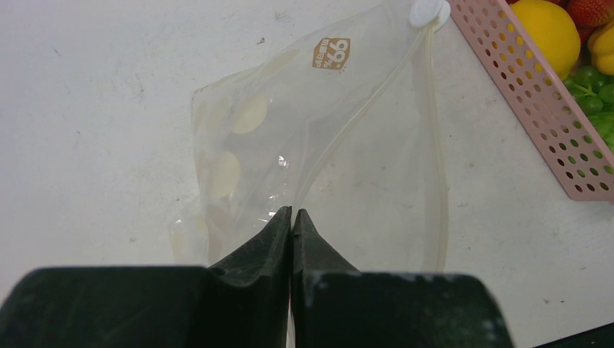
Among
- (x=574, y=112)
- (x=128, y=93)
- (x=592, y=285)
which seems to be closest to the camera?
(x=574, y=112)

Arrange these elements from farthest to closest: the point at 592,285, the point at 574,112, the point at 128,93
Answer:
the point at 128,93
the point at 592,285
the point at 574,112

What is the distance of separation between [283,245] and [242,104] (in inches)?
11.66

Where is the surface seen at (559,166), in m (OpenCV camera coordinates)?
(0.258, -0.012, 0.314)

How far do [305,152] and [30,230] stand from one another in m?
0.353

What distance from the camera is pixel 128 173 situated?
378 millimetres

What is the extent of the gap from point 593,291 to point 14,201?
66.7 centimetres

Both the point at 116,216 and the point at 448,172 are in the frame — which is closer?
the point at 448,172

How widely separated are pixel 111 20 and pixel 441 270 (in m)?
0.505

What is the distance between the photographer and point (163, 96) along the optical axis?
38.5cm

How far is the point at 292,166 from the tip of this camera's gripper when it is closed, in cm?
20.6

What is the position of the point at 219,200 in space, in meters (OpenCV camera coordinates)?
(-0.098, 0.026, 0.360)

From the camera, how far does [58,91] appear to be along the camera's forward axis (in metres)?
0.399

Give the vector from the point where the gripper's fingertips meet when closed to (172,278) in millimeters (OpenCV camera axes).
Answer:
(-9, -6, -117)

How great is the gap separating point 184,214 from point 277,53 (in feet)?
0.722

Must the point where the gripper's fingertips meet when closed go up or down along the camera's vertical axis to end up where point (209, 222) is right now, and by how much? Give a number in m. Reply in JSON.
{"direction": "down", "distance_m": 0.035}

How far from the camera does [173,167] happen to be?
0.373 m

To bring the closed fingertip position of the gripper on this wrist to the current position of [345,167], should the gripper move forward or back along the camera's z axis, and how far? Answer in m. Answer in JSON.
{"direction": "forward", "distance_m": 0.204}

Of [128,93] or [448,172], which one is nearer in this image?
[448,172]

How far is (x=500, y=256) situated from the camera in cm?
32.8

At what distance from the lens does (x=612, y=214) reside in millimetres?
322

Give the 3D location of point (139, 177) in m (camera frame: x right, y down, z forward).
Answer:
(-0.200, -0.001, 0.376)

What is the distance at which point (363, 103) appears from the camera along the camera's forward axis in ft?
1.165

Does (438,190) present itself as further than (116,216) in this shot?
No

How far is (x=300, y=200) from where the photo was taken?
35.1 centimetres

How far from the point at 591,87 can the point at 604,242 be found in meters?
0.160

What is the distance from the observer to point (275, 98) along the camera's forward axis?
0.362 metres
